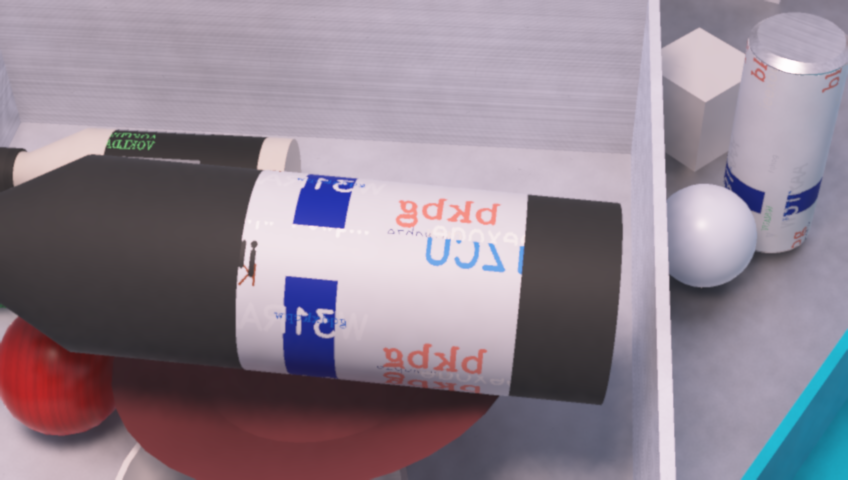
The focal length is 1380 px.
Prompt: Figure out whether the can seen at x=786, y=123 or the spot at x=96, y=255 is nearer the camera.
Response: the spot at x=96, y=255

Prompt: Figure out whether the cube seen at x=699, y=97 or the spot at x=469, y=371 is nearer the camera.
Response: the spot at x=469, y=371

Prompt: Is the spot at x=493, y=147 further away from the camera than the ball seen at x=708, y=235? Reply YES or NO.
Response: YES

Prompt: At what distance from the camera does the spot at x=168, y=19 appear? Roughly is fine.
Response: roughly 816 millimeters

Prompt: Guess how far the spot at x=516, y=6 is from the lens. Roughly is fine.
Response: roughly 784 millimeters

